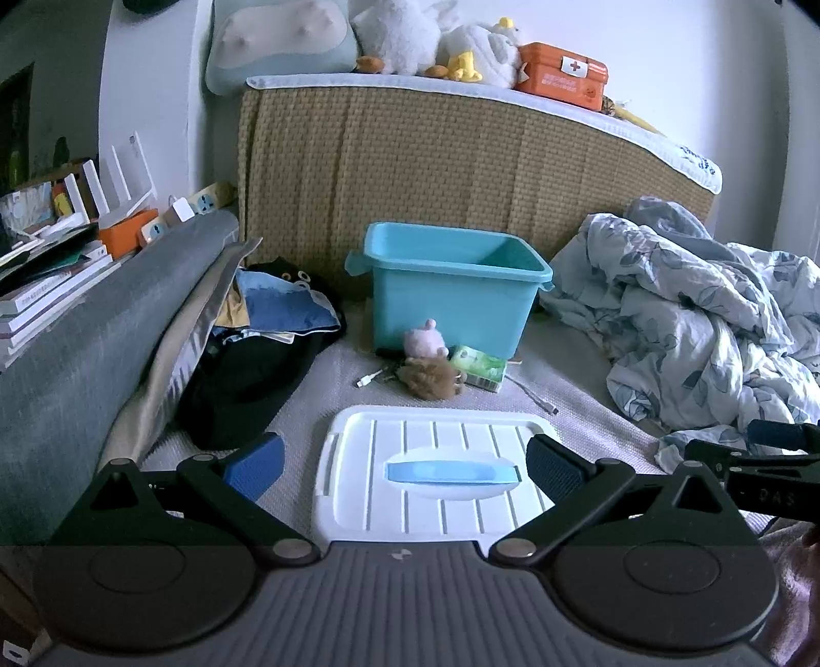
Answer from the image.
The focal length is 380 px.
I'd like the distance from the camera to the grey bolster. Give it in inches. A rough figure will do. approximately 10 in
What width must the gripper clear to close on the pink plush located at x=424, y=339, in inches? A rough figure will do. approximately 2 in
Where along the depth axis is the green tissue pack, counting from the camera, in inches? A rough figure will do. approximately 20 in
What's the length of the vector from the open teal storage bin located at x=451, y=288 to the green tissue pack located at x=479, y=367, in inches? A rough figure will do. approximately 4 in
the brown plush located at x=431, y=380 or the orange first-aid box nearer to camera the brown plush
